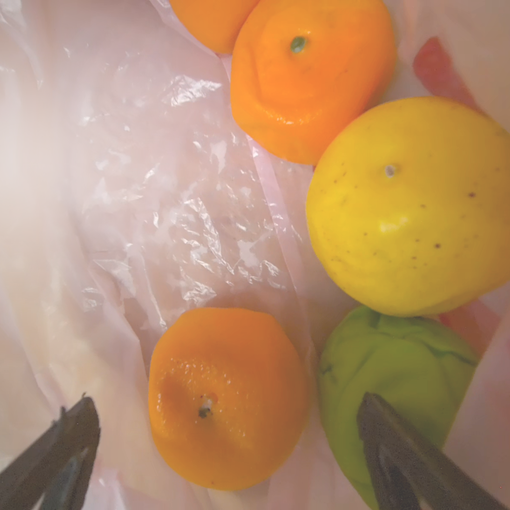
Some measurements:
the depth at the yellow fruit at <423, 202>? 8.9 cm from the camera.
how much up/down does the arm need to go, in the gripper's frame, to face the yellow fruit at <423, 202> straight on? Just 6.0 cm up.
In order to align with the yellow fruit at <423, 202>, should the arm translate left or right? It's right for the yellow fruit at <423, 202>.
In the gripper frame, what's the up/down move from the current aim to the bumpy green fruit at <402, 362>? The bumpy green fruit at <402, 362> is 0.8 cm up.
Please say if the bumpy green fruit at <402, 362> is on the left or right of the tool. Should be right.
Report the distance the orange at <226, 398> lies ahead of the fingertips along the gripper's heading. Roughly 1.7 cm ahead of the tips.
